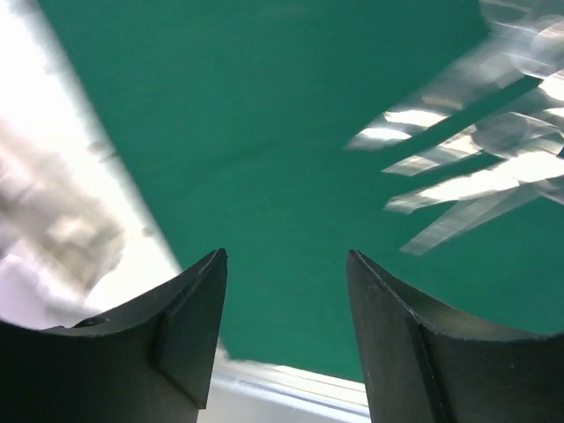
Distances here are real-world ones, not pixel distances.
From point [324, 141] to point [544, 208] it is 14.6 centimetres.
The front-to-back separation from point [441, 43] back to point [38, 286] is 44.7 centimetres.
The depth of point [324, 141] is 24.8 centimetres.
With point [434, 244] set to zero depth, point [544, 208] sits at -4.5 centimetres.
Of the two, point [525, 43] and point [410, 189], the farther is point [410, 189].
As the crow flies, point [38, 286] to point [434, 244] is 69.5 centimetres.
